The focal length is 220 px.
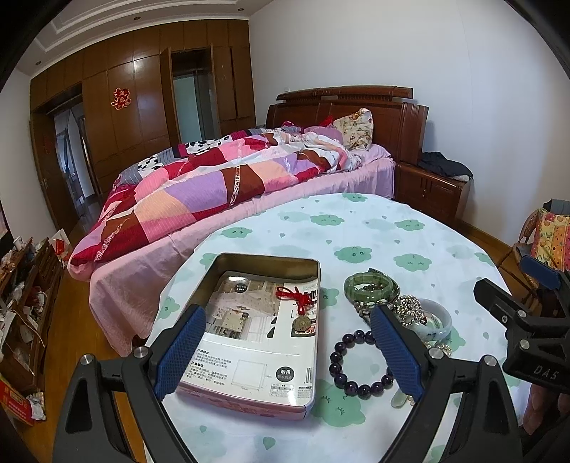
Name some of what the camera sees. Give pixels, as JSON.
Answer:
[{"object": "open pink tin box", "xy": [249, 397]}, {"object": "green jade bracelet", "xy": [369, 283]}, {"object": "red-cord coin charm", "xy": [301, 310]}, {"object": "dark purple bead bracelet", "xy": [360, 383]}, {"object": "pale jade bangle", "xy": [440, 321]}]

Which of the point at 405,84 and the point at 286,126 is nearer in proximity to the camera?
the point at 405,84

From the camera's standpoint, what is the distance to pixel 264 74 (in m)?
2.493

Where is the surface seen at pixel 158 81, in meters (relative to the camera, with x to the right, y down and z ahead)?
(-1.753, -2.233, 1.952)

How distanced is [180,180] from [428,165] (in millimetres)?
1522

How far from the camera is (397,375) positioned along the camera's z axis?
0.070m

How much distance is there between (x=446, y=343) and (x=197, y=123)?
4.208 metres

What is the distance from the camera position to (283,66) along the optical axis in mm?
2168

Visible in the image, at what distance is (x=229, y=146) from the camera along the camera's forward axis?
3.827ft

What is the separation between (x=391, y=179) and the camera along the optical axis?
1.375 metres

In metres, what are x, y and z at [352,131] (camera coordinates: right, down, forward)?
(0.501, -0.874, 1.463)

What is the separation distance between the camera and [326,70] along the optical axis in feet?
5.731

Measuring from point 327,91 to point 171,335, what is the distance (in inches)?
91.70

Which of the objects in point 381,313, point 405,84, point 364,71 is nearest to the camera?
point 381,313

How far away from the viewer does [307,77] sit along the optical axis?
6.470 ft

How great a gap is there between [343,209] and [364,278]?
219mm

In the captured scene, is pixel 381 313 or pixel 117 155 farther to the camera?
pixel 117 155

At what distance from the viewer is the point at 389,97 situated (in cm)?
131.1
